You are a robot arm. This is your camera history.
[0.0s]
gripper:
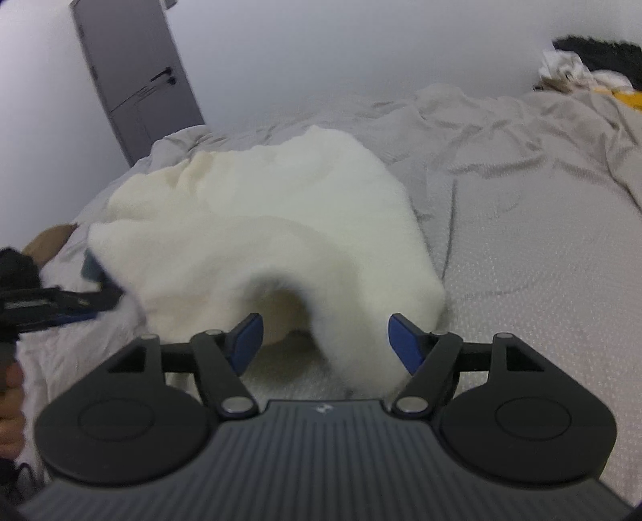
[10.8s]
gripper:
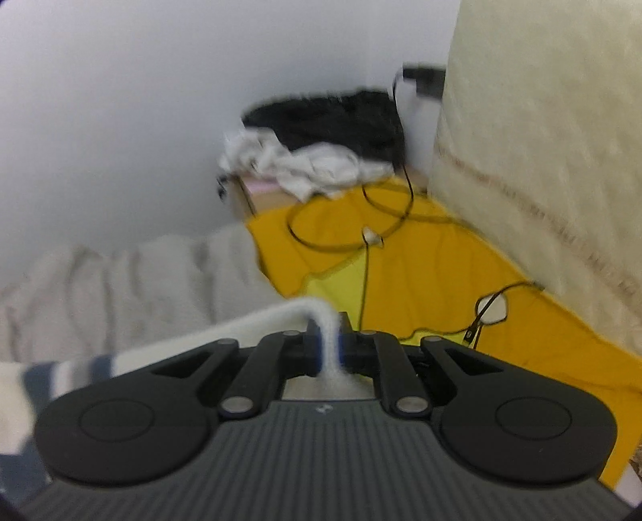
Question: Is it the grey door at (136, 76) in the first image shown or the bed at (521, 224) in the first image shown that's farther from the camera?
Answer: My answer is the grey door.

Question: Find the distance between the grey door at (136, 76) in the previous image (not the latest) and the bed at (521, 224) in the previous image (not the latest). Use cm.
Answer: The distance is about 206.1 cm.

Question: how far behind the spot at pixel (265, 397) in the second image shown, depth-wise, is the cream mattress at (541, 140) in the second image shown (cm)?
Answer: by 23.0 cm

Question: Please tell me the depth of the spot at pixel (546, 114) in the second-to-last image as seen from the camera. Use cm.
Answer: 45.3 cm, roughly.

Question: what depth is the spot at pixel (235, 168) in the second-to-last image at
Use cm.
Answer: Its depth is about 50.4 cm.

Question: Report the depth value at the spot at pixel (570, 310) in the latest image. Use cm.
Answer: Close to 26.0 cm.

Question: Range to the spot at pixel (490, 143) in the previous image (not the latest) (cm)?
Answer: I'd say 41.3 cm.

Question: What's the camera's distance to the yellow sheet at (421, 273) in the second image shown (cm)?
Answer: 33.8 cm.

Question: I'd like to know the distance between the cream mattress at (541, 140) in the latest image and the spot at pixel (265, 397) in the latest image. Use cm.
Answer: Somewhere around 40.1 cm.

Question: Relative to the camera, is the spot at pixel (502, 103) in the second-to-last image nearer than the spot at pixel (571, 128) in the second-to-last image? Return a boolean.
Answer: False

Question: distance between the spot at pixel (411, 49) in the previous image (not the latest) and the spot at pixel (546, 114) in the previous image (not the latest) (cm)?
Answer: Roughly 71.0 cm.

